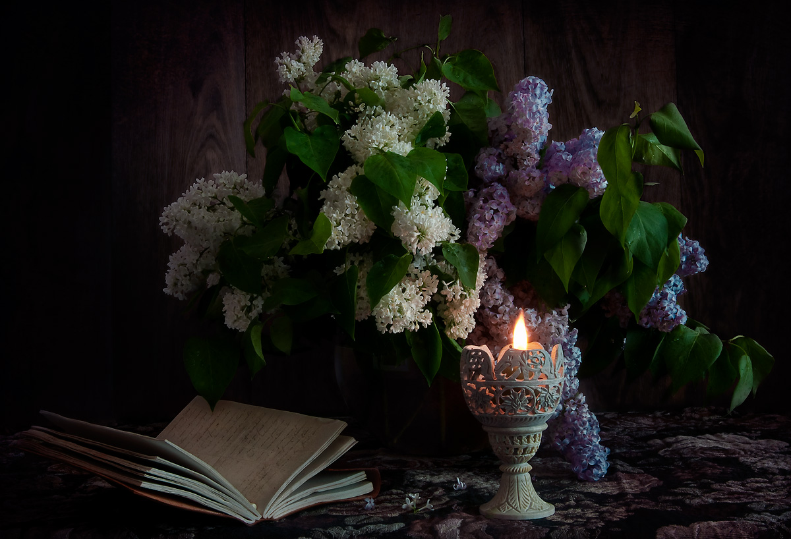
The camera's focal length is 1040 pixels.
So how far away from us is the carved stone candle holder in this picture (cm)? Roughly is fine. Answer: 83
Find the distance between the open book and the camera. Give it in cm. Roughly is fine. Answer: 94
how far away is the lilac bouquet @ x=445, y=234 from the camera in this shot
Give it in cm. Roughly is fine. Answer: 88
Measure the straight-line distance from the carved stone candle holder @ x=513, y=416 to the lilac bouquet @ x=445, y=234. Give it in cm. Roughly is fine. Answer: 16
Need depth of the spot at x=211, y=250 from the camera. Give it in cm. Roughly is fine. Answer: 98
